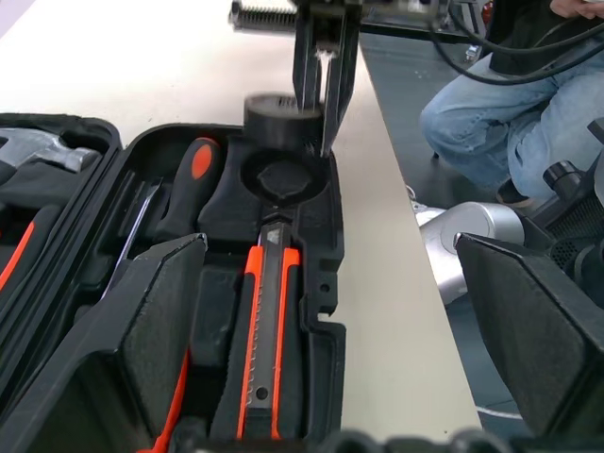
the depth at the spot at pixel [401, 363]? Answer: 192mm.
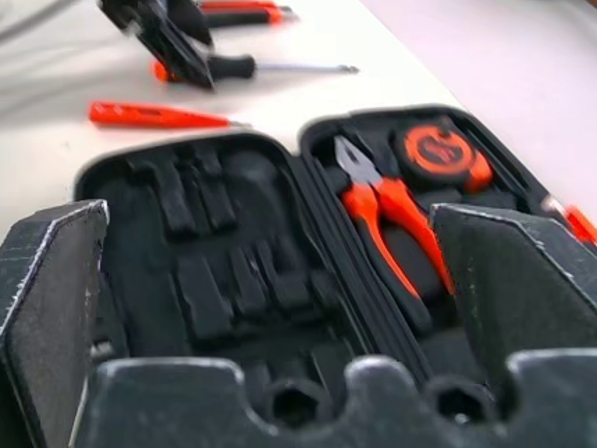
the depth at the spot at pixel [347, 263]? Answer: 317mm.
